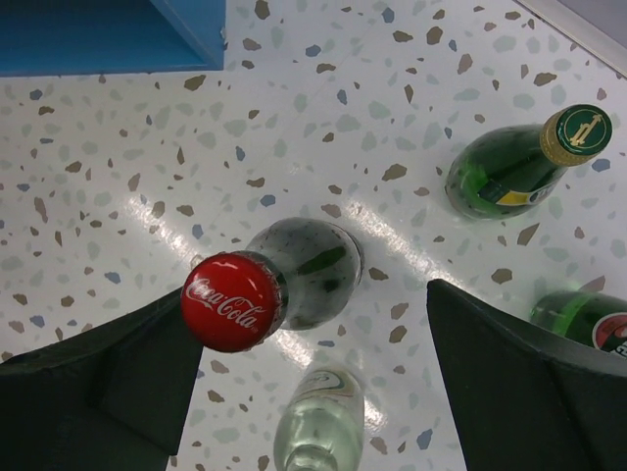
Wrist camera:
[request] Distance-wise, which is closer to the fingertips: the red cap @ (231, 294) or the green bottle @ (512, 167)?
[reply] The red cap.
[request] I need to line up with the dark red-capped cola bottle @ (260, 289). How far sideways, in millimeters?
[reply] Left: 14 mm.
